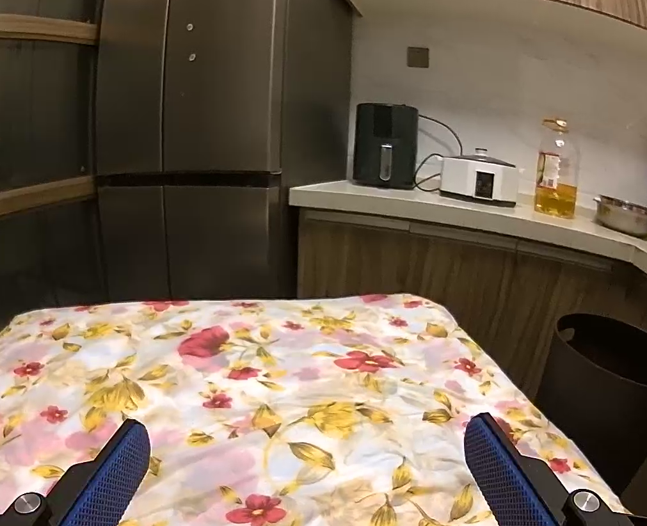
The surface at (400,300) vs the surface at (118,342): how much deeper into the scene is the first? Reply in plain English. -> 25.3 cm behind.
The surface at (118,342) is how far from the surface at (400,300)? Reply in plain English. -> About 49.8 cm.
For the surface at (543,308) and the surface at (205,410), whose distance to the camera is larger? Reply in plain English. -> The surface at (543,308), by depth.
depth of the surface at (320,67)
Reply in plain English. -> 118.6 cm, roughly.
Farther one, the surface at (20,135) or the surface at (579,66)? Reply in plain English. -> The surface at (579,66), it's more distant.
